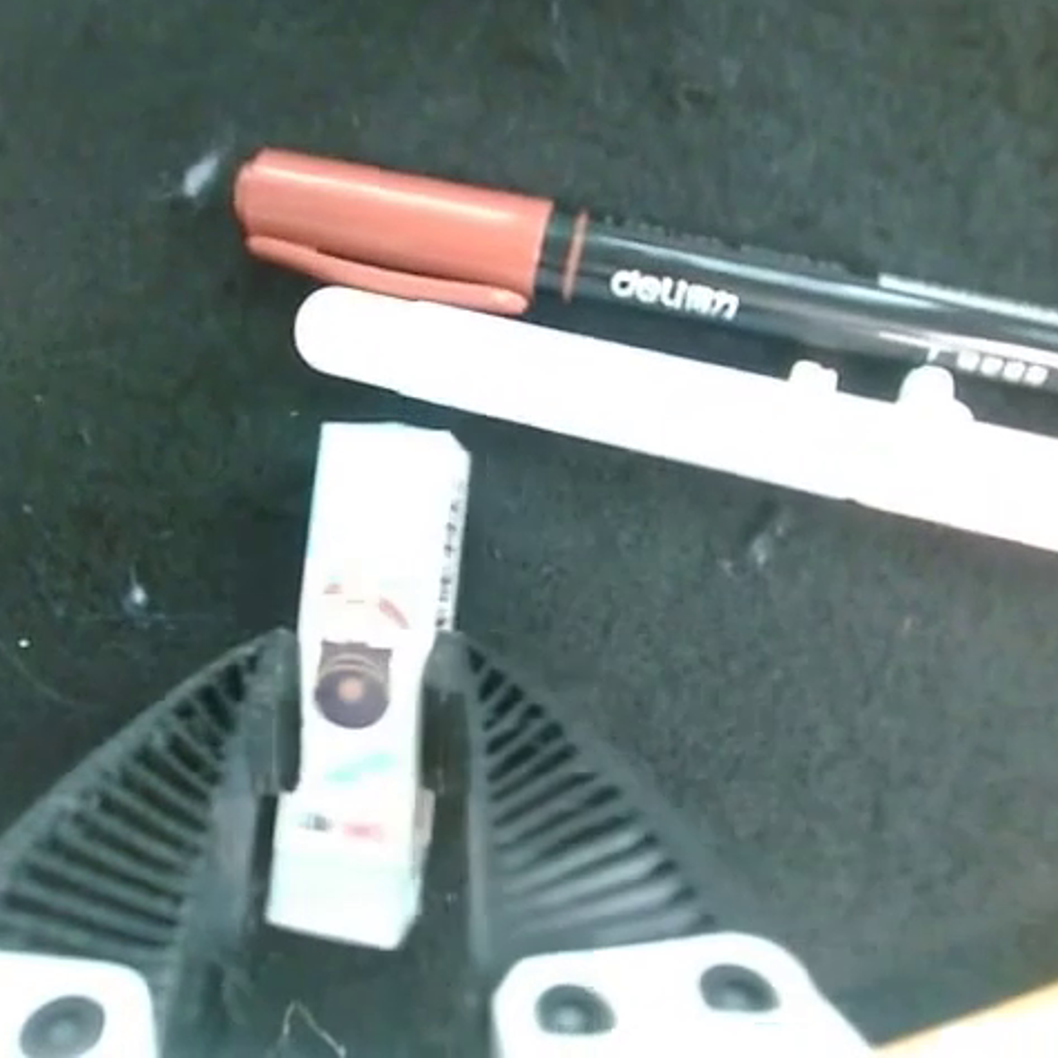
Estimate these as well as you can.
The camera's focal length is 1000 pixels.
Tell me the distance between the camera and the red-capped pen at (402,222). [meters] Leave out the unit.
0.133
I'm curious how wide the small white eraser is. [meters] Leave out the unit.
0.015
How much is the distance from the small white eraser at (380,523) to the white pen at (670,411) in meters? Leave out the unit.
0.039
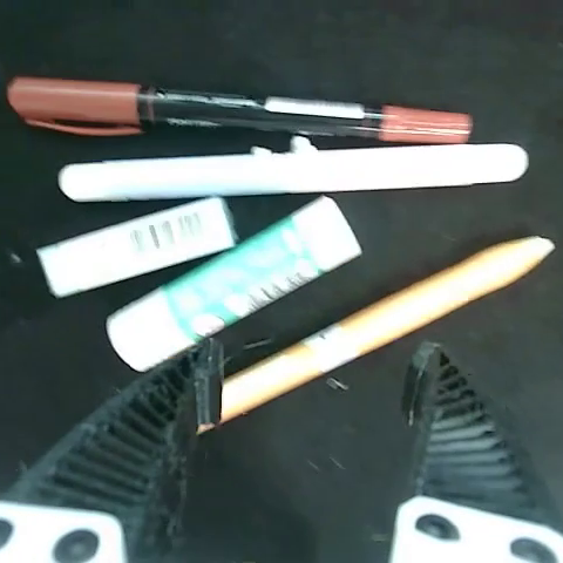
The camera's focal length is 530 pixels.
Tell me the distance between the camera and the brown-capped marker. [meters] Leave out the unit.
0.168
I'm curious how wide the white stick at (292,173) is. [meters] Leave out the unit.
0.012
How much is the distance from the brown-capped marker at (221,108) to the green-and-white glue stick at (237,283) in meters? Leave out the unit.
0.056
